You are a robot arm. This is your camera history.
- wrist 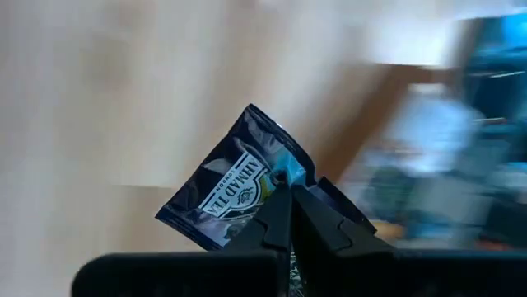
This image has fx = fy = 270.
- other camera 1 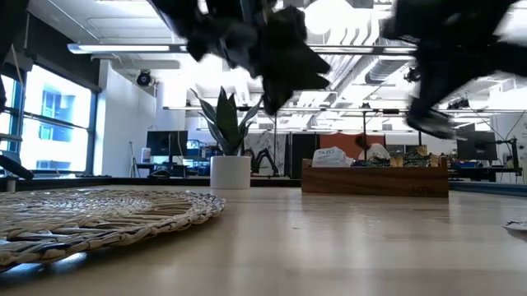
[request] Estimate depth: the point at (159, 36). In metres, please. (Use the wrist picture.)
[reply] 0.156 m
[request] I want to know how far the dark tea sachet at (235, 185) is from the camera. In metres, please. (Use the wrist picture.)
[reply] 0.105 m
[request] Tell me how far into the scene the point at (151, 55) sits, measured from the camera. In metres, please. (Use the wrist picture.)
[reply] 0.156 m
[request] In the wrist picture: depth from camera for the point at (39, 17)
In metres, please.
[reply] 0.124 m
